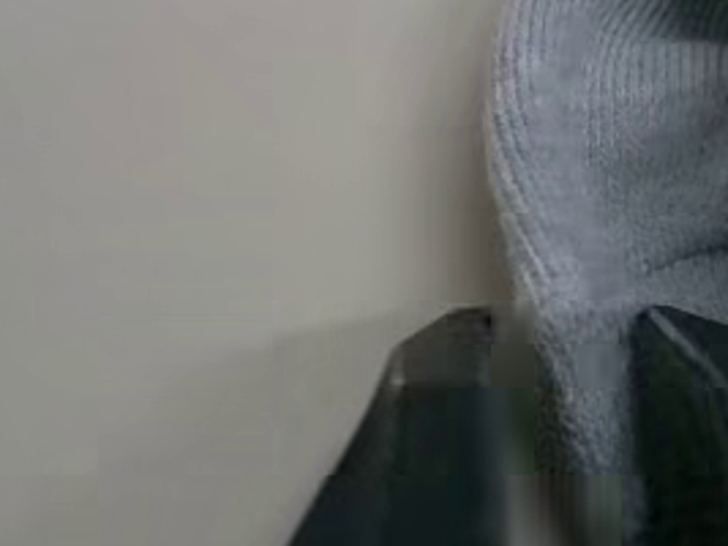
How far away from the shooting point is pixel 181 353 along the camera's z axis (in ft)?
0.333

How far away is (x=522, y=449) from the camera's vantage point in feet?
0.310

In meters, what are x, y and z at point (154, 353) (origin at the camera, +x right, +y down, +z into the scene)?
(-0.019, 0.007, 0.102)

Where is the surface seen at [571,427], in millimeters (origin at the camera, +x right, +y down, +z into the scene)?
(17, 13, 90)

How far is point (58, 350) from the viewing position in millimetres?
102

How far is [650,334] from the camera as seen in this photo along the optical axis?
8.6 centimetres

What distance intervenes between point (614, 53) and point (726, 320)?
2.8 cm

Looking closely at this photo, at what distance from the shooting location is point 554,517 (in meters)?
0.092

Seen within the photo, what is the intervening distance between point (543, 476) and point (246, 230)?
3.6cm

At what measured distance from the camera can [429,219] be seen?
0.102m

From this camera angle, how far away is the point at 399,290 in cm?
10.0

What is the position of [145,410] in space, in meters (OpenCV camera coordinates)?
(-0.020, 0.012, 0.100)

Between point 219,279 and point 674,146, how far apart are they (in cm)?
4.5

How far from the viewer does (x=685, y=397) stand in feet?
0.251

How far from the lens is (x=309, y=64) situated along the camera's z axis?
11.0cm

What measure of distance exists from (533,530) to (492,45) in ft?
0.148
